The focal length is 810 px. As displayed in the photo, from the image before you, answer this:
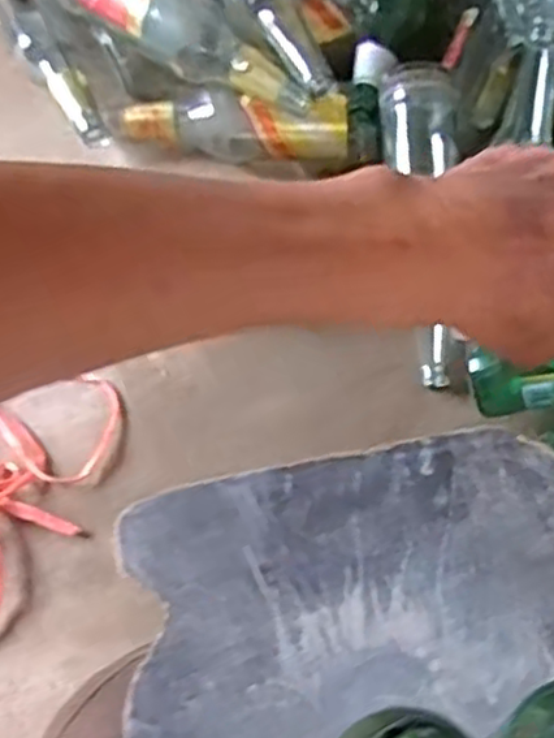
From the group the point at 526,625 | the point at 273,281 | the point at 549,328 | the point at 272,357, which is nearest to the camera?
the point at 273,281

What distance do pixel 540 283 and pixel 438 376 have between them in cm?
42.7

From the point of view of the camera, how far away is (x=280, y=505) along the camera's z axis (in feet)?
1.693

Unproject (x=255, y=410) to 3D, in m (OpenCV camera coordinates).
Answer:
(-0.018, 0.042, 0.762)

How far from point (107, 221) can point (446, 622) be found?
0.315 metres

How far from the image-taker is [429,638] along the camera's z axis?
0.457m

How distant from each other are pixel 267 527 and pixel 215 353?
287 mm

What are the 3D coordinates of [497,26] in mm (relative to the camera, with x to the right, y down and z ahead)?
(213, -313, 841)

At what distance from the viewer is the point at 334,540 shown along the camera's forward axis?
1.623ft

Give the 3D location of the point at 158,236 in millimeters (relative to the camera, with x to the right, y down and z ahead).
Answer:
(-33, -36, 261)

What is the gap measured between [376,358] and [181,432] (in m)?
0.190

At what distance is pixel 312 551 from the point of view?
0.493m

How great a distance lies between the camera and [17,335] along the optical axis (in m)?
0.247

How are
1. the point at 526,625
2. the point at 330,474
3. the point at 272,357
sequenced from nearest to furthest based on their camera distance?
the point at 526,625, the point at 330,474, the point at 272,357

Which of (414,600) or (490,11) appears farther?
(490,11)

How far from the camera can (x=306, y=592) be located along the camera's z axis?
1.566 feet

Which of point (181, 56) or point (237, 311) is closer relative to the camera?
point (237, 311)

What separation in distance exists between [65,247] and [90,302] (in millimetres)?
15

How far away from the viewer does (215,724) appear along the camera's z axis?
445mm

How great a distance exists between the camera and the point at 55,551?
0.733 meters

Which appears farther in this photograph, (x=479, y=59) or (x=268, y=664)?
(x=479, y=59)

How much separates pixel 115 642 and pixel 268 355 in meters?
0.287

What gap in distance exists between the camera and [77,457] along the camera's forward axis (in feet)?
2.496
